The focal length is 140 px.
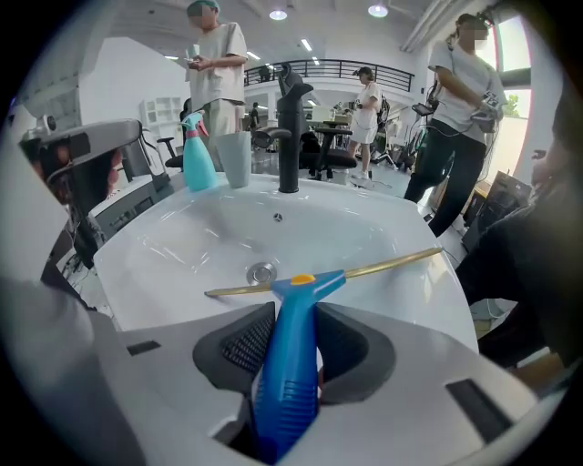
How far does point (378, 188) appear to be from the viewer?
5.828ft

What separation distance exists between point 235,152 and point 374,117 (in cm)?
212.0

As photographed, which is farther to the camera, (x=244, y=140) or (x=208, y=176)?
(x=208, y=176)

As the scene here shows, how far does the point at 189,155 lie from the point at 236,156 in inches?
5.04

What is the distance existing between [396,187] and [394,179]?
59.8cm

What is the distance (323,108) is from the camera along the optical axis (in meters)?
1.490

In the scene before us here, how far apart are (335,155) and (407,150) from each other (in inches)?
168.42

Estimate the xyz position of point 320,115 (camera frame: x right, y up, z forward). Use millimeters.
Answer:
(364, 1686, 1558)

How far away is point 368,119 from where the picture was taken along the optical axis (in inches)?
53.60

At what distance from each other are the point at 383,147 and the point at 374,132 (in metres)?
0.284

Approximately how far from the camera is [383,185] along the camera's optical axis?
1952 millimetres

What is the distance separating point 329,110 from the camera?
145.8 cm

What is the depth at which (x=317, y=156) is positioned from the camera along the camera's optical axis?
35.64 inches

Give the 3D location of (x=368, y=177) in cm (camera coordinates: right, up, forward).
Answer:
(122.6, 93.8, 201.8)

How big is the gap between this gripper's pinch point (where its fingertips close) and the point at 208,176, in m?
0.347

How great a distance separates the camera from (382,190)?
173.7cm

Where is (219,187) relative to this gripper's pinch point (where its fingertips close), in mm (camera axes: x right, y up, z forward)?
(-178, 168, 198)

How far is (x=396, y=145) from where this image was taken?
3.669m

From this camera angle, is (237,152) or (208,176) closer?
(237,152)

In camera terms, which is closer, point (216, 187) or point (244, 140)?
point (244, 140)

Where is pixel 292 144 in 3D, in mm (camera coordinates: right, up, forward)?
(-3, 165, 224)

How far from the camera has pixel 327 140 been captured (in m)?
0.768

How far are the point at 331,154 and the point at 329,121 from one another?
0.574 metres
